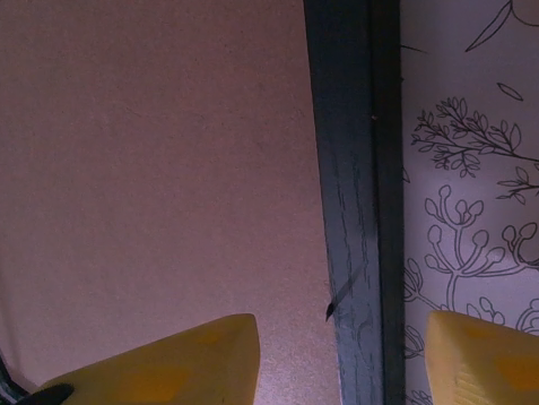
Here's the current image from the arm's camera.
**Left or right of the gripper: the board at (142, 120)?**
left

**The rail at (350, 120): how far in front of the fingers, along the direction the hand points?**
27 millimetres

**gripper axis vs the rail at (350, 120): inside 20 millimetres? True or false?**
false

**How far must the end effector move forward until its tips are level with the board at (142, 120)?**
74 millimetres

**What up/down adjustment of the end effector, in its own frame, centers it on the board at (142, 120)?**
22 millimetres up

